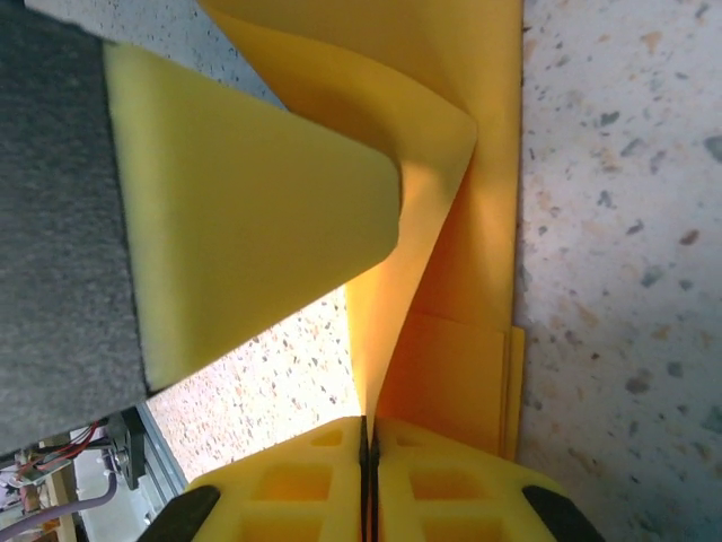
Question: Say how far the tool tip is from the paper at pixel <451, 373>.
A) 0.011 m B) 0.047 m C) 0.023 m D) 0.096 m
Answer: C

